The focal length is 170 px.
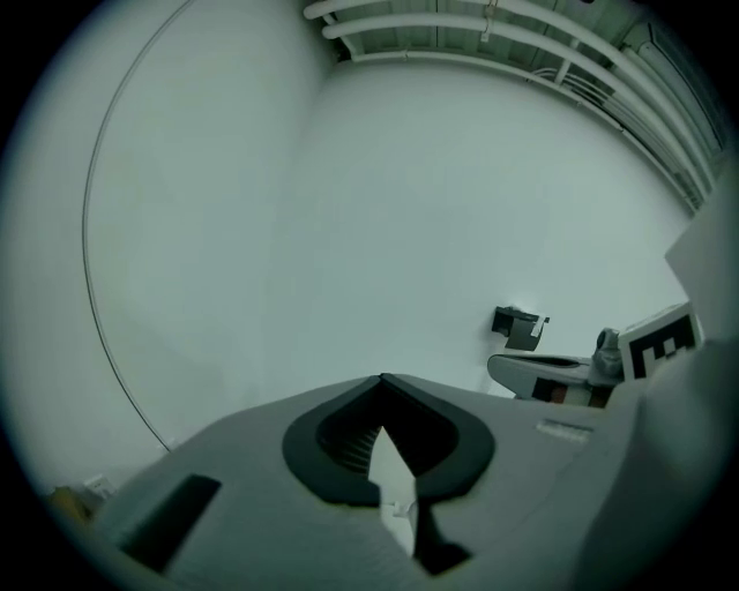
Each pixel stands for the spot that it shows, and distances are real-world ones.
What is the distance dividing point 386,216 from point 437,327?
0.468m

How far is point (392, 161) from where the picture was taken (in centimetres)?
61.9

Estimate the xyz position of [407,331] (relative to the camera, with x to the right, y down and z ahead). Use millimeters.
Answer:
(135, 146, 652)

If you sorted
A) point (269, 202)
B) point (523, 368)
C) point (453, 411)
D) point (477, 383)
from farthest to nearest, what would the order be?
point (269, 202) > point (477, 383) > point (523, 368) > point (453, 411)

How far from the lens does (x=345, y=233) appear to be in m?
0.680

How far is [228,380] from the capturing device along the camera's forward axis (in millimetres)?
592

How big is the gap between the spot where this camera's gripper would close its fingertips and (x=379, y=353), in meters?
0.601

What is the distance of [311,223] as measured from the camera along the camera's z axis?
0.711 meters

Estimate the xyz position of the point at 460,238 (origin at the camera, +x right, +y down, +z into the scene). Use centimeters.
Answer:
(32.6, -20.6, 58.9)

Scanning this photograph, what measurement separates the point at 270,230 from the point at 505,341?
3.675 ft

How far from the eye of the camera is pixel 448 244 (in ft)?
1.967

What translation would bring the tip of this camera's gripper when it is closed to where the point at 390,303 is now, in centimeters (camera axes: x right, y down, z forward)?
(6.4, -1.9, 54.9)

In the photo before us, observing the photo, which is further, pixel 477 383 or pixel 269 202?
pixel 269 202

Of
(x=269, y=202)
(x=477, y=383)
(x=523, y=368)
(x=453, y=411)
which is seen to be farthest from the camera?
(x=269, y=202)

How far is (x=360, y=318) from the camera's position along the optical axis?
687 millimetres

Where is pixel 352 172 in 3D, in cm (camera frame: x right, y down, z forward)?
(-8.2, -52.2, 65.7)

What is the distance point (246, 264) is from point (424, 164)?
2.775 feet

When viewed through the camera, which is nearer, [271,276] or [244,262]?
[244,262]

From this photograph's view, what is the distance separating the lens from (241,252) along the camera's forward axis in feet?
1.979

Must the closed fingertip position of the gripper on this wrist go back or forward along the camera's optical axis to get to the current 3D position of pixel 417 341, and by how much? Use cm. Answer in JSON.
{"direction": "forward", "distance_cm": 53.6}

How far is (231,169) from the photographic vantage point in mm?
447

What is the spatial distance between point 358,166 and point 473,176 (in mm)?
478

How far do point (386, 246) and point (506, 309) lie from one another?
0.494 meters

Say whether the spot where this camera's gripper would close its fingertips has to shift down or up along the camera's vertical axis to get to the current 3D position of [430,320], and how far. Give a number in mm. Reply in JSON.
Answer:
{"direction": "down", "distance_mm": 46}

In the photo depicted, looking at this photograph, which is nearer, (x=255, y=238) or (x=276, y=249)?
(x=255, y=238)

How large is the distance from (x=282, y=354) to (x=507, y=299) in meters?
1.021

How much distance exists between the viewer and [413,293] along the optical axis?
2.094ft
